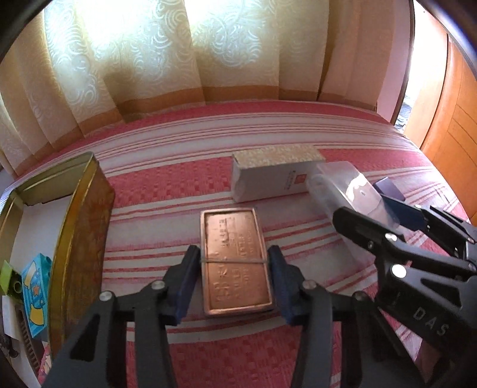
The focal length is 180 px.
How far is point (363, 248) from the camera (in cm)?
8.3
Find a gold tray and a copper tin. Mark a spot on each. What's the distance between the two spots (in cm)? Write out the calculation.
Gold tray: pixel (90, 237), depth ≈ 10.6 cm
Copper tin: pixel (235, 279), depth ≈ 10.0 cm
Offset in the image plane ≈ 11.3 cm
Depth offset = 10.6 - 10.0 = 0.6 cm
Straight-line distance = √(offset in the image plane² + depth offset²) = √(11.3² + 0.6²) = 11.3 cm
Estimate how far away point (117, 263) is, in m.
0.119
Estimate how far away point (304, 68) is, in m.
0.275
